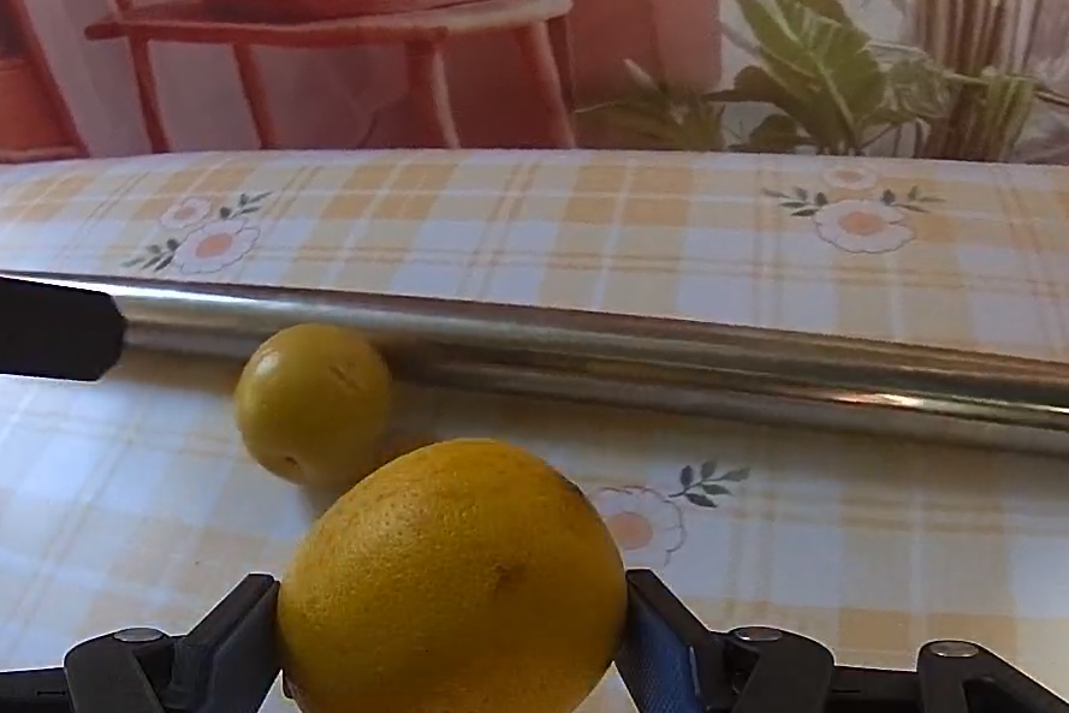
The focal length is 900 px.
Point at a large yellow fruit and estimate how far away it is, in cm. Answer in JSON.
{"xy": [453, 602], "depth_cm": 11.4}
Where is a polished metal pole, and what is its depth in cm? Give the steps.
Location: (493, 348)
Opposite edges: (732, 418), (743, 326)
Size in the image = sqrt((743 - 732)^2 + (418 - 326)^2) = 93 px
Actual size ≈ 2.6 cm
Distance from the camera = focal length * actual size / size in the image = 900 * 2.6 / 93 = 25.2 cm
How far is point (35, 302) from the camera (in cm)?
17.0
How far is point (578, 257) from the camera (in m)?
0.332
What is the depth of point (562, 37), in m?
0.642
